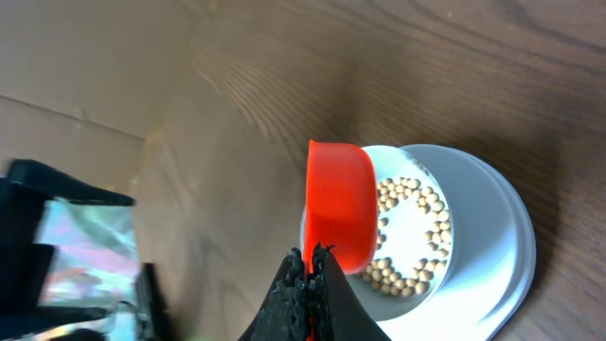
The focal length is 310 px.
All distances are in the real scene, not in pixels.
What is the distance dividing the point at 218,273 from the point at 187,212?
0.18 metres

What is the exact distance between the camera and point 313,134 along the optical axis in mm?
399

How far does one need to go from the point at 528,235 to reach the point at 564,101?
10.2 cm

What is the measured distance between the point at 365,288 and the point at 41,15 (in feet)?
2.78

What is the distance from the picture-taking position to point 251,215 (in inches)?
17.78

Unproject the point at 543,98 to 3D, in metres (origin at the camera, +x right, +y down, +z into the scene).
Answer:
(0.183, -0.053, 0.228)

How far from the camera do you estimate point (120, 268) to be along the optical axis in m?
1.07

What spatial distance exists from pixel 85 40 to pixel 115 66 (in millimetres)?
79

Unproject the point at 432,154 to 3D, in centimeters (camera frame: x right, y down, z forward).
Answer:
(10.1, -1.1, 23.4)

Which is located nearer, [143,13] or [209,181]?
[209,181]

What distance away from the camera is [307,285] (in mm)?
78

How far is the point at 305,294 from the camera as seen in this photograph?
7.5cm

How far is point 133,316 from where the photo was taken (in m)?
0.58

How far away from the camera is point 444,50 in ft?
0.97

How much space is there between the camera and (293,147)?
1.388 ft

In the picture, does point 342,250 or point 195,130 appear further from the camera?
point 195,130

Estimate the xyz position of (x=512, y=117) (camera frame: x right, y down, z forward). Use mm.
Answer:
(167, -40, 239)

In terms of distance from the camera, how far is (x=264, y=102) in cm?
50.7

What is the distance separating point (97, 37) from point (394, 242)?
82.0 centimetres

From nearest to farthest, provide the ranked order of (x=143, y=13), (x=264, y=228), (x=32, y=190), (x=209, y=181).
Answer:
(x=32, y=190) → (x=264, y=228) → (x=209, y=181) → (x=143, y=13)

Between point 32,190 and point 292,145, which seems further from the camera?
point 292,145

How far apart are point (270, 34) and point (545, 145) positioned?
0.47m

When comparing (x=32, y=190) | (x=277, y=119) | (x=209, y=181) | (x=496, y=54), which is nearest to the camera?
(x=32, y=190)
